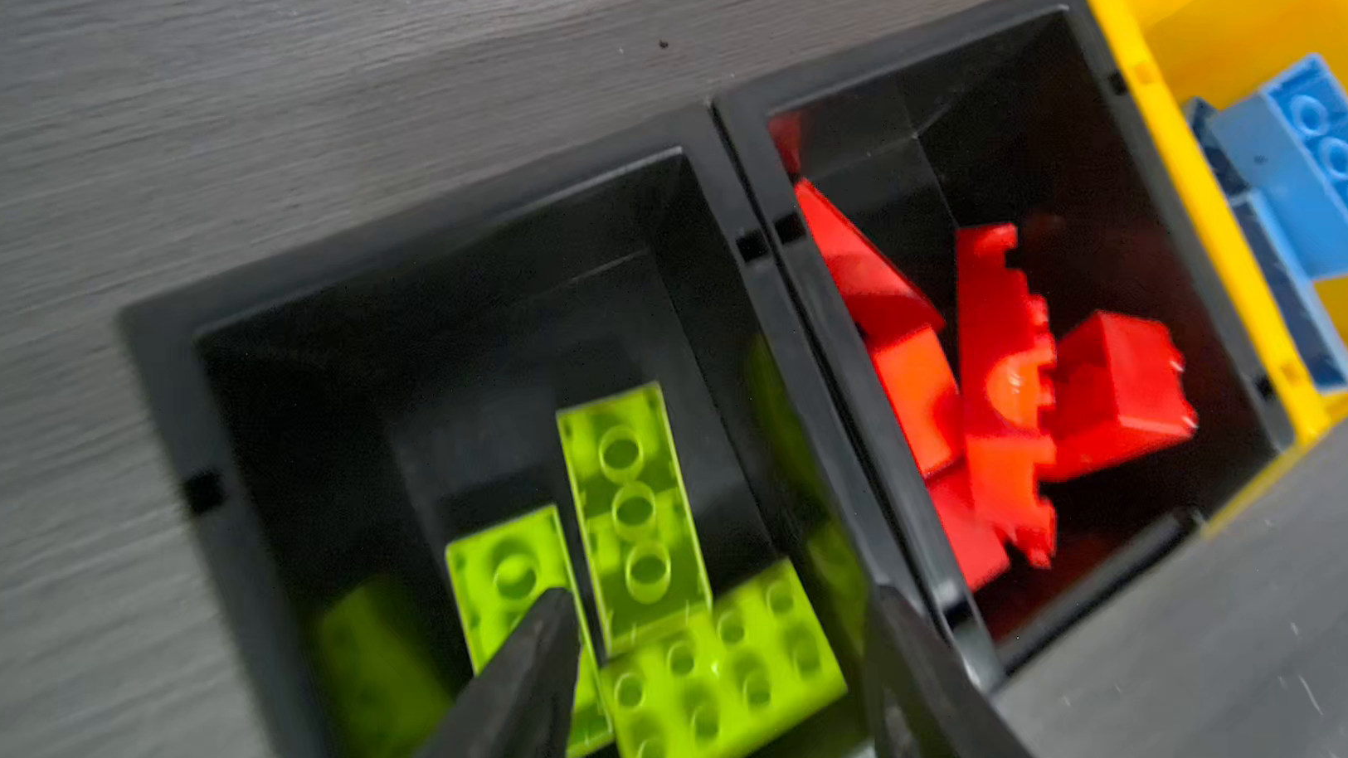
Prompt: To drag a selection box from the center of the lime green plastic brick at column 714, row 688 to the center of the lime green lego at column 642, row 550 in top-origin pixel coordinates, would the y displacement be positive or negative?
Response: negative

Prompt: With y measured upward from the image's bottom edge, which of the lime green plastic brick at column 714, row 688 or the lime green lego at column 642, row 550 comes first when sorting by y descending?
Response: the lime green lego

